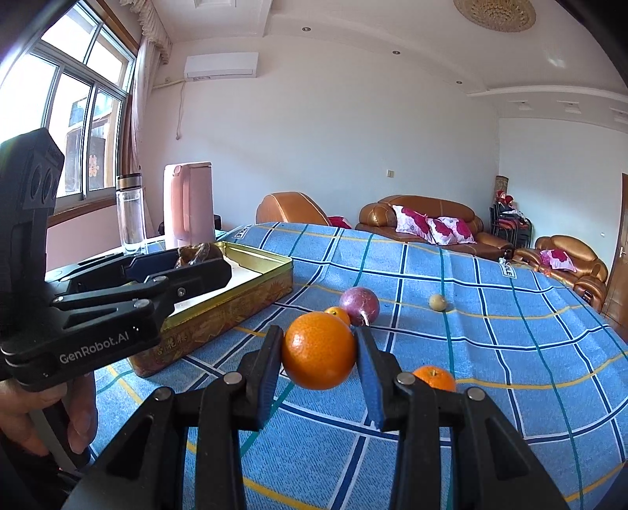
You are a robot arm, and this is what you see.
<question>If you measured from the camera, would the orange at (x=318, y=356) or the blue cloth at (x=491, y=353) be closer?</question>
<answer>the orange</answer>
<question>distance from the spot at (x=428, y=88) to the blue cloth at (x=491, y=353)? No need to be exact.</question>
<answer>3.8 m</answer>
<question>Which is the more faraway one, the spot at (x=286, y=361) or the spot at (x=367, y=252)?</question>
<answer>the spot at (x=367, y=252)</answer>
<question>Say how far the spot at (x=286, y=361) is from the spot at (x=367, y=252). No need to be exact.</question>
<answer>0.4 m</answer>
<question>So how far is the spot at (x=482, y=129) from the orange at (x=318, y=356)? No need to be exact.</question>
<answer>4.7 m</answer>
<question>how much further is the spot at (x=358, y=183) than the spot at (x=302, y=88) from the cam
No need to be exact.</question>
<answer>0.6 m</answer>
